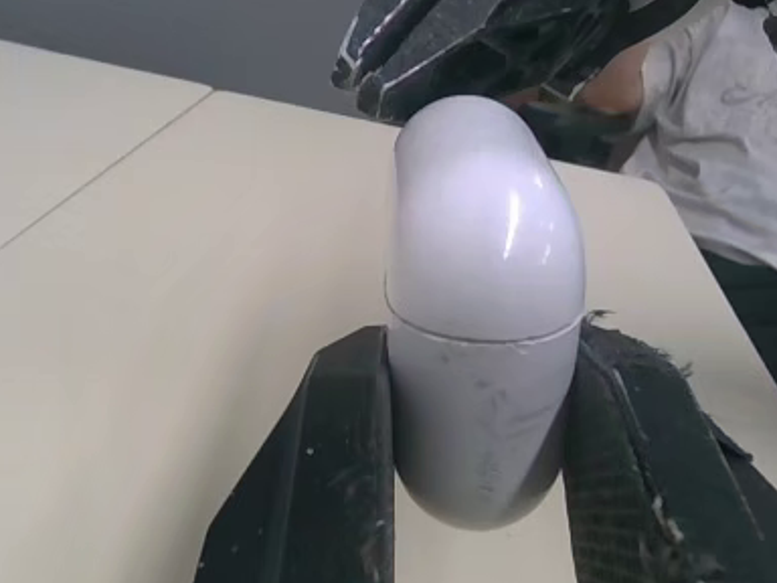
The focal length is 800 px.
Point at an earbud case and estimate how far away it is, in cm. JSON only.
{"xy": [482, 326], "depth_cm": 7.6}
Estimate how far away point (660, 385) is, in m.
0.076
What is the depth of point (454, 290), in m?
0.076
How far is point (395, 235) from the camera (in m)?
0.083
